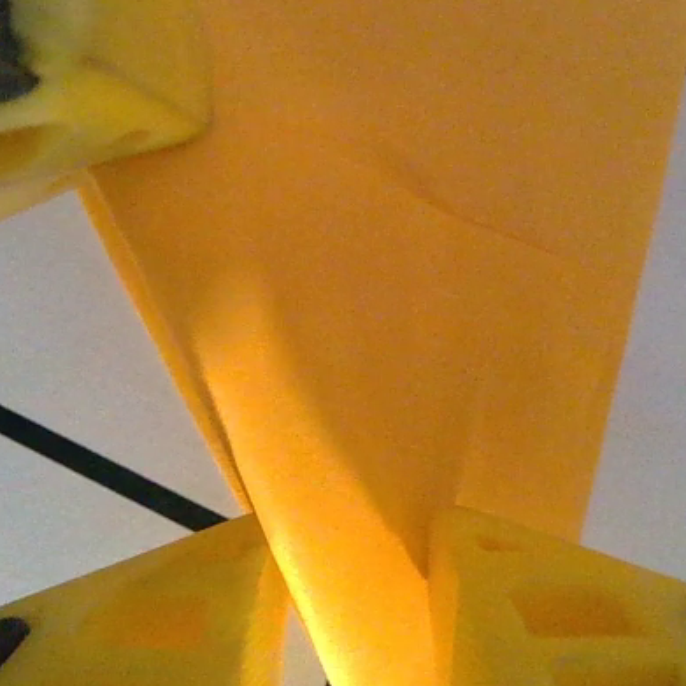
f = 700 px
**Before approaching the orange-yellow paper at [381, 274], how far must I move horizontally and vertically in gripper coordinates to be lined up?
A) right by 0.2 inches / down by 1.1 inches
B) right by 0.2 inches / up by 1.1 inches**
B

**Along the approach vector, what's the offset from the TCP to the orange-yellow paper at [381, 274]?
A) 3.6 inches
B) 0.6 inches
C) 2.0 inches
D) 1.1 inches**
D

